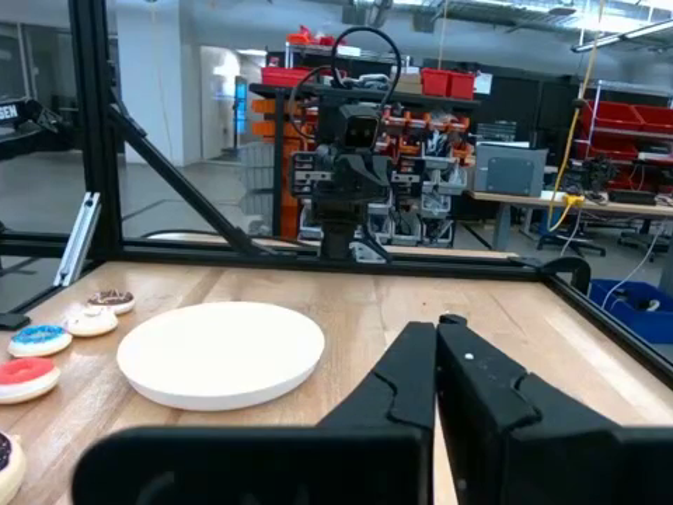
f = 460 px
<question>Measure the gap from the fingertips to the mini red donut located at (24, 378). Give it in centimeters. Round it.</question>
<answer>The Euclidean distance from the gripper fingertips to the mini red donut located at (24, 378) is 41 cm.</answer>
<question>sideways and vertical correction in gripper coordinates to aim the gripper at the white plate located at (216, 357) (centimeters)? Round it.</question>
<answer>Aligning the claw with the white plate located at (216, 357) in the end effector's frame takes 18 cm left and 19 cm down.</answer>
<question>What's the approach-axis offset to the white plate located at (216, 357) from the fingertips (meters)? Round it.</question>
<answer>In the gripper's forward direction, the gap from the tips to the white plate located at (216, 357) measures 0.28 m.</answer>
